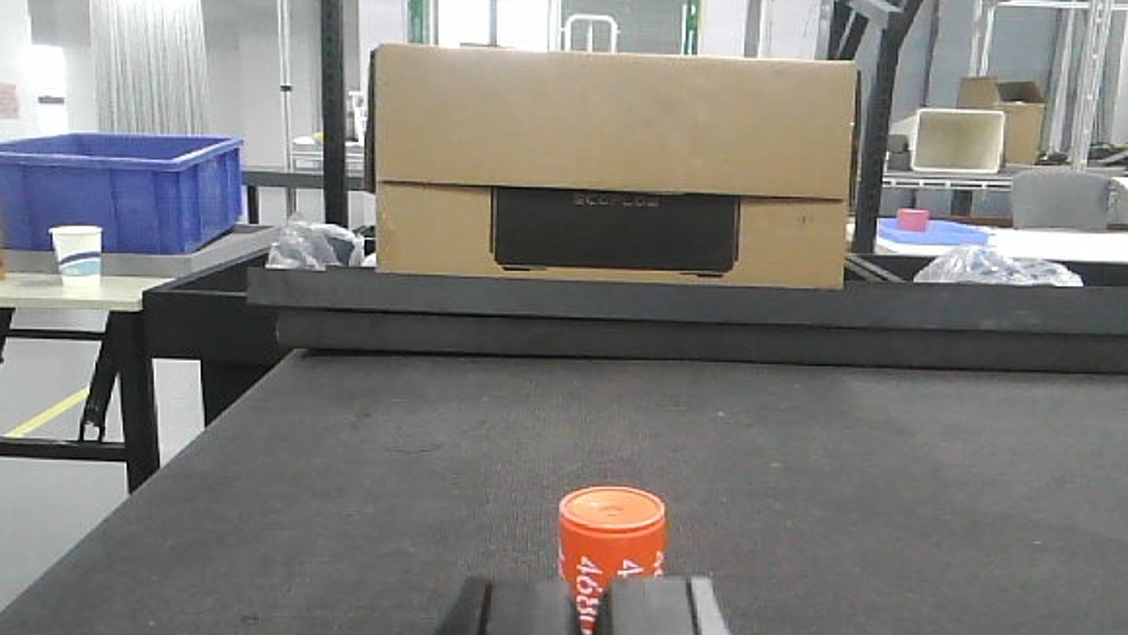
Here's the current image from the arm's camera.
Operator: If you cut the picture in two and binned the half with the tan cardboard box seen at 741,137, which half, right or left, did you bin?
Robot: Right.
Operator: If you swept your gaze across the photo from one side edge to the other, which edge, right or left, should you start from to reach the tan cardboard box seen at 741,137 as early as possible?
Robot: Right.
